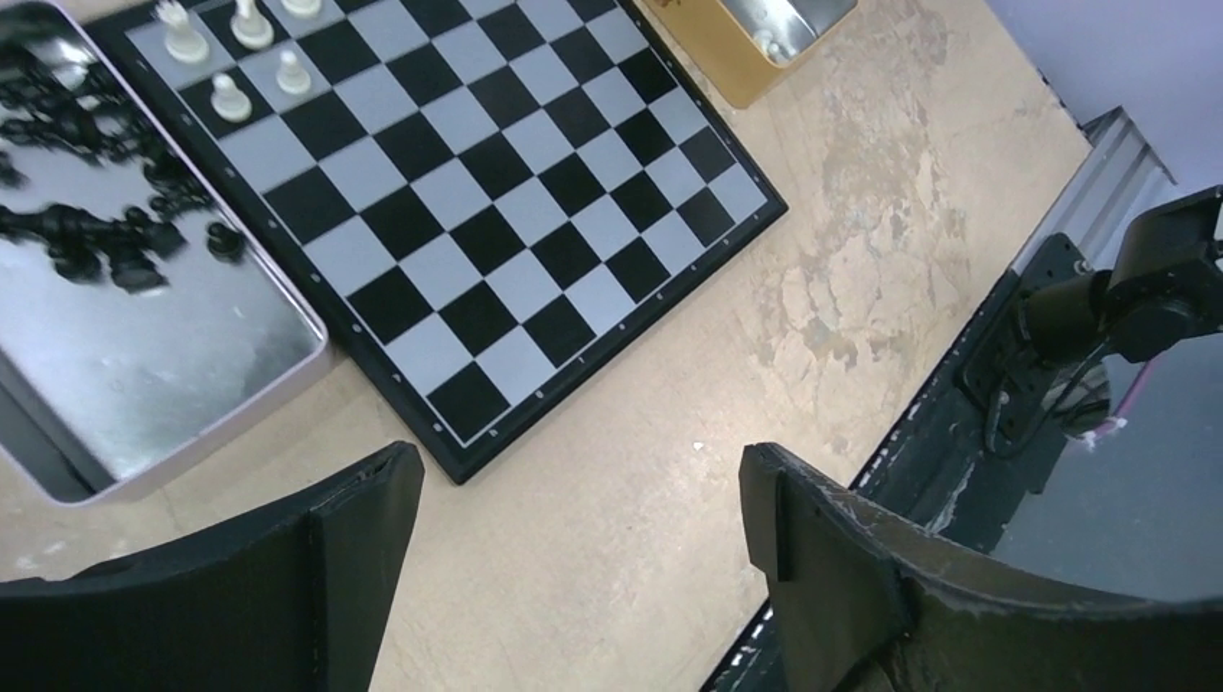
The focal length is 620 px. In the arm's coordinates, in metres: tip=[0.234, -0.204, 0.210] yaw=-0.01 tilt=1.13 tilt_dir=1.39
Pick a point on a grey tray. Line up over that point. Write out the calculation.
Grey tray: pixel (142, 374)
Going straight down, the gripper lands at: (475, 491)
Offset right in the picture: about -0.155 m
Offset up in the picture: about 0.048 m
Picture right, in the arm's axes = (cos(yaw), sin(yaw)) = (cos(-0.01), sin(-0.01)) = (1.000, -0.010)
Picture up, in the arm's axes = (-sin(yaw), cos(yaw)) = (0.010, 1.000)
Move = offset right * picture right + offset up * picture up = -0.155 * (1.000, -0.010) + 0.048 * (0.010, 1.000) = (-0.155, 0.050) m
Target = tip + move = (0.234, -0.204) + (-0.155, 0.050) = (0.079, -0.154) m
Length of the move = sqrt((-0.155)^2 + 0.050^2) = 0.163 m
Lined up to begin with (within 0.02 m)? 0.163 >= 0.02, so no
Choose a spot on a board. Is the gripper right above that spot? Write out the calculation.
Board: pixel (502, 188)
Going straight down, the gripper lands at: (475, 491)
Offset right in the picture: about 0.000 m
Offset up in the picture: about 0.166 m
Picture right, in the arm's axes = (cos(yaw), sin(yaw)) = (cos(-0.01), sin(-0.01)) = (1.000, -0.010)
Picture up, in the arm's axes = (-sin(yaw), cos(yaw)) = (0.010, 1.000)
Move = offset right * picture right + offset up * picture up = 0.000 * (1.000, -0.010) + 0.166 * (0.010, 1.000) = (0.002, 0.166) m
Target = tip + move = (0.234, -0.204) + (0.002, 0.166) = (0.236, -0.038) m
Length of the move = sqrt(0.002^2 + 0.166^2) = 0.166 m
Lined up (within 0.02 m)? 0.166 >= 0.02, so no
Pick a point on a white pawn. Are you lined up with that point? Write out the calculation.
White pawn: pixel (231, 101)
Going straight down, the gripper lands at: (475, 491)
Offset right in the picture: about -0.135 m
Offset up in the picture: about 0.181 m
Picture right, in the arm's axes = (cos(yaw), sin(yaw)) = (cos(-0.01), sin(-0.01)) = (1.000, -0.010)
Picture up, in the arm's axes = (-sin(yaw), cos(yaw)) = (0.010, 1.000)
Move = offset right * picture right + offset up * picture up = -0.135 * (1.000, -0.010) + 0.181 * (0.010, 1.000) = (-0.133, 0.182) m
Target = tip + move = (0.234, -0.204) + (-0.133, 0.182) = (0.101, -0.022) m
Length of the move = sqrt((-0.133)^2 + 0.182^2) = 0.225 m
Lined up (within 0.02 m)? 0.225 >= 0.02, so no
